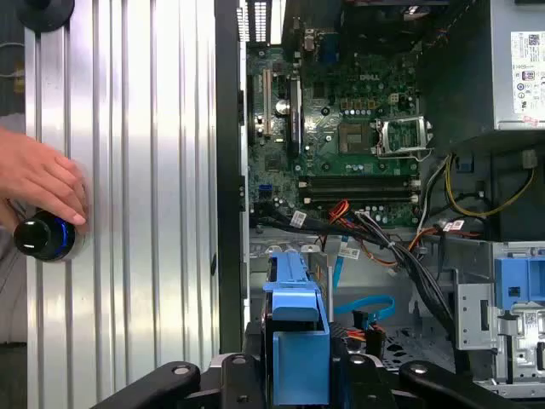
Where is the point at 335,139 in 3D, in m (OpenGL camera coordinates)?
(0.086, 0.092, -0.451)

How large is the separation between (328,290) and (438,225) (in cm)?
20.1

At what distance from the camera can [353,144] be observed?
0.451m

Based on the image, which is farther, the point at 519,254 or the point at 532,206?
the point at 532,206

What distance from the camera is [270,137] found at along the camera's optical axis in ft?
1.468

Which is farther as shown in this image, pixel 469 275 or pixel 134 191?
pixel 134 191

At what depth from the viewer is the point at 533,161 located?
0.383m

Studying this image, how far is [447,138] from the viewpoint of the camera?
395 mm

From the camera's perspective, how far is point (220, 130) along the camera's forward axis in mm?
291

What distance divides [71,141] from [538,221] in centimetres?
60.0

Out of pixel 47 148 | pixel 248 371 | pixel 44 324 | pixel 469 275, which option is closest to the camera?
pixel 248 371

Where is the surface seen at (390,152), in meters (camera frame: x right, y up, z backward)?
(0.158, 0.073, -0.444)

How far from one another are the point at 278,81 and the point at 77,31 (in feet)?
0.945

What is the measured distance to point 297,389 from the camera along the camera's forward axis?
119 mm

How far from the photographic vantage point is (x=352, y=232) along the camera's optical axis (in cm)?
38.6

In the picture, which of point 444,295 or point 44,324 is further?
point 44,324

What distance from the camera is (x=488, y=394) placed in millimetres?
93

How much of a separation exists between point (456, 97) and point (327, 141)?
15.6cm

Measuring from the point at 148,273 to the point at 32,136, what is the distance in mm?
248

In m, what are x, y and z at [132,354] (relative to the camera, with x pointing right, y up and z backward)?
(-0.189, -0.199, -0.459)

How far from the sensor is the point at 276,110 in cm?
44.3

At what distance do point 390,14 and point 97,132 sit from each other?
39.3 cm

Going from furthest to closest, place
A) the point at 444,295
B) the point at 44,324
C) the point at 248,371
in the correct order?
1. the point at 44,324
2. the point at 444,295
3. the point at 248,371
